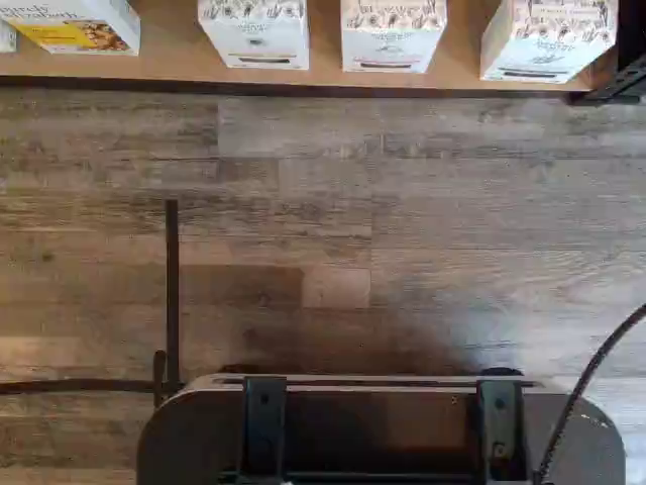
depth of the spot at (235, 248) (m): 0.97
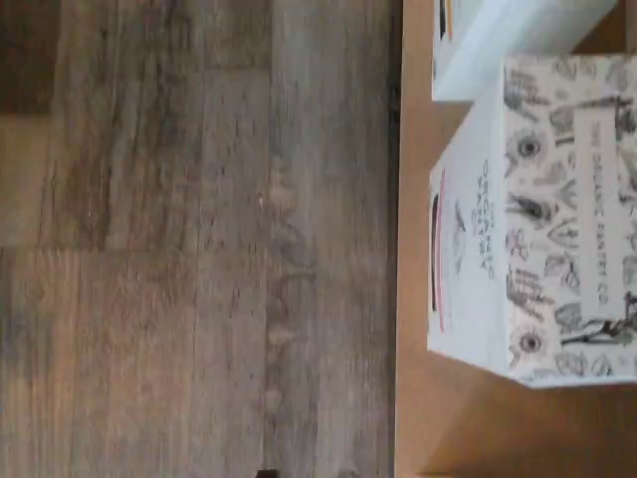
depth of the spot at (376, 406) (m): 0.46
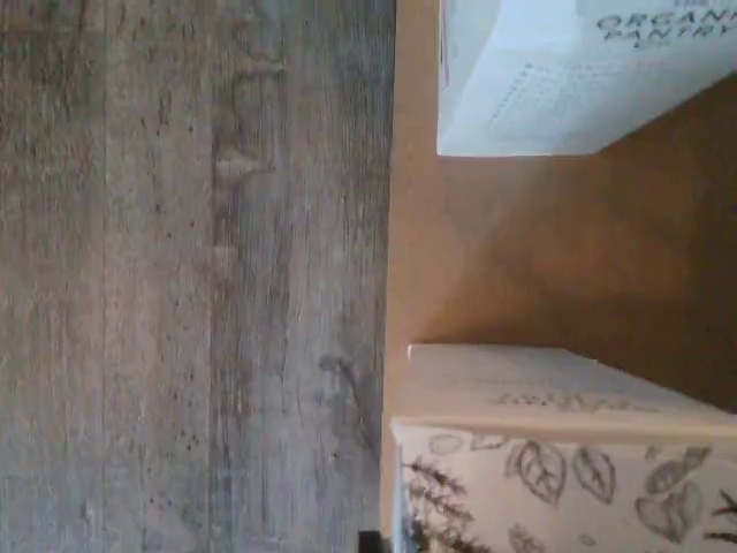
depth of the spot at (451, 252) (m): 0.29
